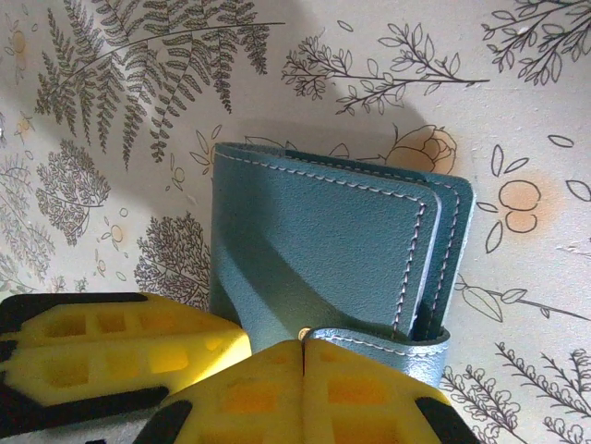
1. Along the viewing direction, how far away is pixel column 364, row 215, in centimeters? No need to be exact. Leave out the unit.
9
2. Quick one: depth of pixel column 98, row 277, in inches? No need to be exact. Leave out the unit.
8
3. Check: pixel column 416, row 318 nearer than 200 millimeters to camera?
yes
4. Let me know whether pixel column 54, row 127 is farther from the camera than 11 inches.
no
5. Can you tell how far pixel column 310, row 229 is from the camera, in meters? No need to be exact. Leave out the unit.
0.10
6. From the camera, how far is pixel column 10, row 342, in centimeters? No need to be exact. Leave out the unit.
9
